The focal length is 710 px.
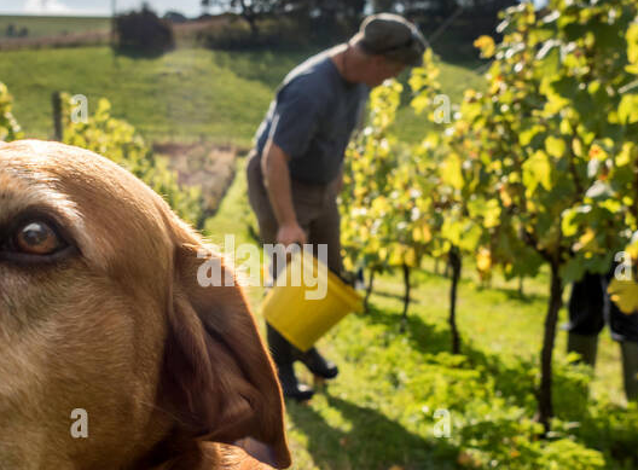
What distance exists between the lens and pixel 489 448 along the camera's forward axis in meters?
5.49

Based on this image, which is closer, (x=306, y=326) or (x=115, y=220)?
(x=115, y=220)

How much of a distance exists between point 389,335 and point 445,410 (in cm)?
449

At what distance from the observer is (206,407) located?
1877 mm

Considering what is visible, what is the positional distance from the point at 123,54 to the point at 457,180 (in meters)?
46.4

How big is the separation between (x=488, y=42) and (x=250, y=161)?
274 cm

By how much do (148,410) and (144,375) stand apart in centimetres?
9

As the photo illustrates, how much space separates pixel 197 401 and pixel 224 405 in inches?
2.9

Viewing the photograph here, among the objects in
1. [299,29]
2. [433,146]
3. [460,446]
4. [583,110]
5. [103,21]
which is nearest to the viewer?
[583,110]

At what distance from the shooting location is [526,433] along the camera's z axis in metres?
5.72

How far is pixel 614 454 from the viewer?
19.4 feet

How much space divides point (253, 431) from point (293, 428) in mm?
4161

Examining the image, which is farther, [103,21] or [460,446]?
[103,21]

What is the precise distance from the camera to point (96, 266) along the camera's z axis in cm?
175

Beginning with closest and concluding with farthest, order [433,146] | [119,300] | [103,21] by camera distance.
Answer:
1. [119,300]
2. [433,146]
3. [103,21]

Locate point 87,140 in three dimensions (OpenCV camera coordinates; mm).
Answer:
(-4618, -1824, 14027)

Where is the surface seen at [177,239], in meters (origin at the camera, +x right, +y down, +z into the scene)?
(-0.43, 0.02, 2.12)

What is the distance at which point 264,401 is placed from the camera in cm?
193

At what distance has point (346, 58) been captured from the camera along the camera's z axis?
20.7 feet

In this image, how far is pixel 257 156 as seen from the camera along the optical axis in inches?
261

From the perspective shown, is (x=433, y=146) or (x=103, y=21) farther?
(x=103, y=21)

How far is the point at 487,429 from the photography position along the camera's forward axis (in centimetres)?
584

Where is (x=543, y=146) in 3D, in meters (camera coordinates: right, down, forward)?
(1.76, -0.67, 5.96)
